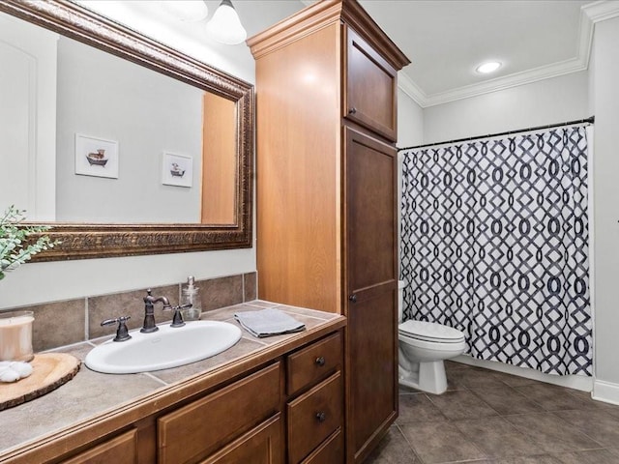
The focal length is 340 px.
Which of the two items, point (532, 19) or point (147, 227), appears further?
point (532, 19)

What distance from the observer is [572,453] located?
1.79 meters

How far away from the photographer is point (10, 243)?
0.86 meters

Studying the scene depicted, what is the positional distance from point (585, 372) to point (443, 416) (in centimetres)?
110

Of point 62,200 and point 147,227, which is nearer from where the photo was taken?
point 62,200

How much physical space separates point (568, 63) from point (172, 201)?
3.41 meters

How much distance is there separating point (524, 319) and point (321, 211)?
2031 millimetres

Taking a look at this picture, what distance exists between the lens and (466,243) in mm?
2797

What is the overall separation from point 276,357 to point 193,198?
795 mm

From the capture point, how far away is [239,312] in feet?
4.95

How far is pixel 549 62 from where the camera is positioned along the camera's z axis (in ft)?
9.63

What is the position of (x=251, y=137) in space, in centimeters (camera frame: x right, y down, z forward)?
(-29, -48, 175)

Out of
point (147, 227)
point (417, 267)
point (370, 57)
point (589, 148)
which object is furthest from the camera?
point (417, 267)

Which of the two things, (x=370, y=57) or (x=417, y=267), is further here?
(x=417, y=267)

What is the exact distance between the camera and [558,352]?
2.45 metres

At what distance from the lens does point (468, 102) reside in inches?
137

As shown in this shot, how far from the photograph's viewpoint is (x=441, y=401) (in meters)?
2.34

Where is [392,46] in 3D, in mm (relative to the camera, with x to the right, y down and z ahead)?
(436, -977, 1805)

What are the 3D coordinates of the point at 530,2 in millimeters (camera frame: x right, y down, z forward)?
(1421, -1477, 2199)

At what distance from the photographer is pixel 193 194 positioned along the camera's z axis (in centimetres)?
151

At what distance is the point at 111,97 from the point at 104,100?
3 centimetres

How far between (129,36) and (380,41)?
3.77 feet

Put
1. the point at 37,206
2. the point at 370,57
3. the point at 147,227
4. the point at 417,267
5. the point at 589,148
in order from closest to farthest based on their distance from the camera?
the point at 37,206
the point at 147,227
the point at 370,57
the point at 589,148
the point at 417,267
